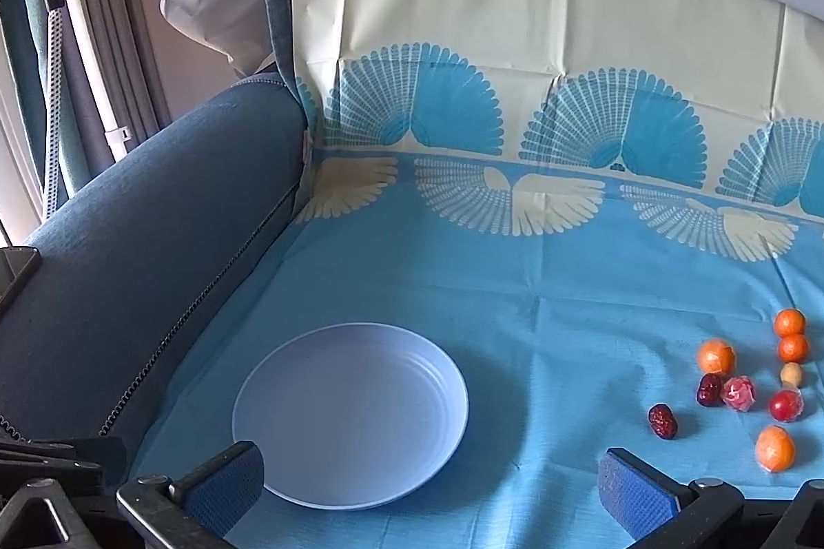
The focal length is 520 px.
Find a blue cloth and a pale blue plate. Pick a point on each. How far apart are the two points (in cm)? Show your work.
Blue cloth: pixel (579, 328), depth ≈ 50.1 cm
Pale blue plate: pixel (353, 415), depth ≈ 42.9 cm
Difference across the image ≈ 22.5 cm
Depth difference = 50.1 - 42.9 = 7.2 cm
Distance = √(difference across the image² + depth difference²) = √(22.5² + 7.2²) = 23.6 cm
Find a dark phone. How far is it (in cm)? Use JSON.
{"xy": [5, 272], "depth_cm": 33.6}
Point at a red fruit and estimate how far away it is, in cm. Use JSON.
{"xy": [660, 418], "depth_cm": 39.5}
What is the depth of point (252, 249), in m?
0.600
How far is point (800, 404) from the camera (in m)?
0.379
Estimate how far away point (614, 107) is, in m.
0.627
